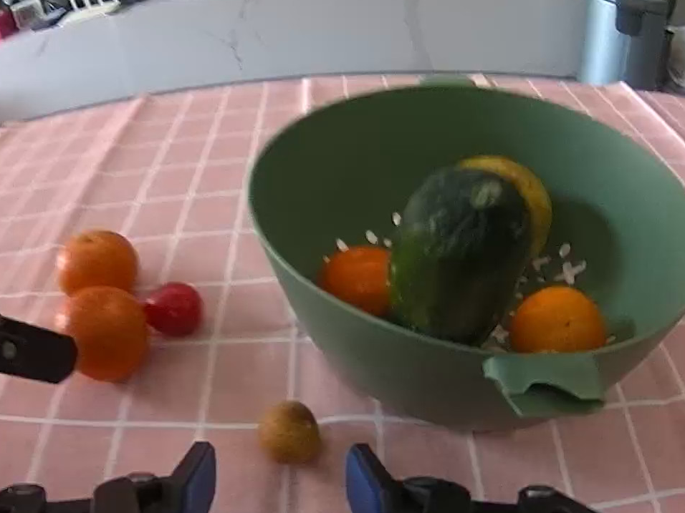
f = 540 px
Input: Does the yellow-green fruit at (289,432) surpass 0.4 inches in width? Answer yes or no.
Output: yes
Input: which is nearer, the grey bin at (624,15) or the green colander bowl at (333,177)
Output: green colander bowl
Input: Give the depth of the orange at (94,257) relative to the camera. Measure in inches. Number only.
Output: 10.5
